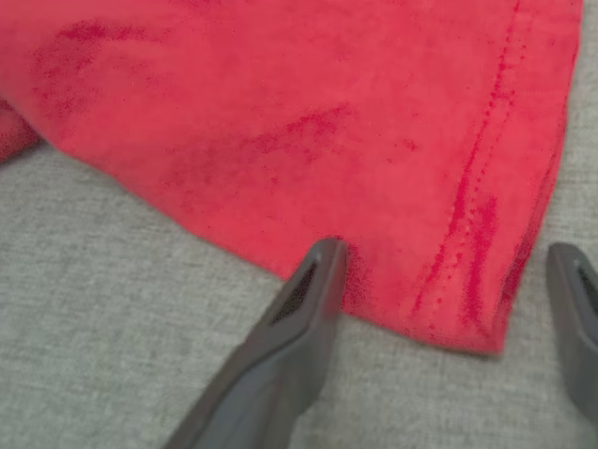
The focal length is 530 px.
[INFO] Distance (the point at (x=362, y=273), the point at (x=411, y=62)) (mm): 50
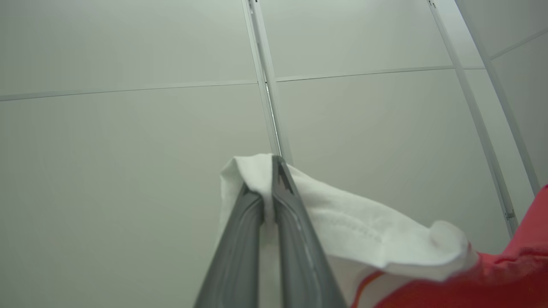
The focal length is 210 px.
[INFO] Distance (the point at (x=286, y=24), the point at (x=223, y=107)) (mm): 322
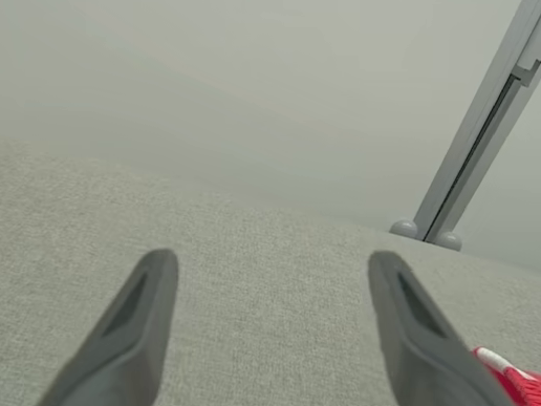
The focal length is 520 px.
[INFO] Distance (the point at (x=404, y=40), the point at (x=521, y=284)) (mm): 343
